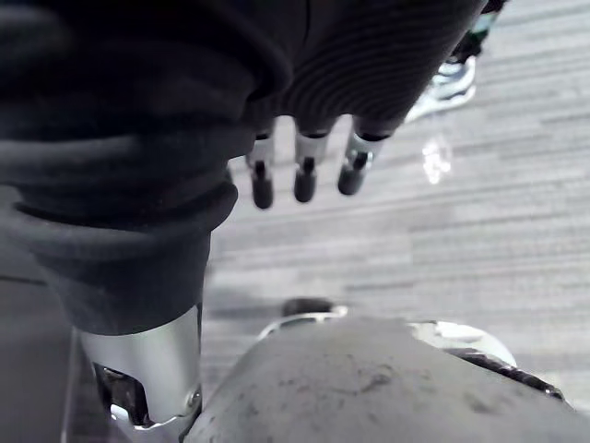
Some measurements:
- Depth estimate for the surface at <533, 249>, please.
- 50.1 cm
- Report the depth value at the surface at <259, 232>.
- 61.6 cm
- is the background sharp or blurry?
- the background looks soft and a bit blurry.
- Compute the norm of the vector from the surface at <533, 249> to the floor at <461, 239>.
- 11.8 cm
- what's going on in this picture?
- it's a close-up from a robot's wrist showing a dark robotic hand with its fingers pointing down, with a scuffed, rounded pale surface below and a streaky grey floor behind.
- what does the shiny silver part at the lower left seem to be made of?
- it looks like metal.
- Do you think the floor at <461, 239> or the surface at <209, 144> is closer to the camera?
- The surface at <209, 144>
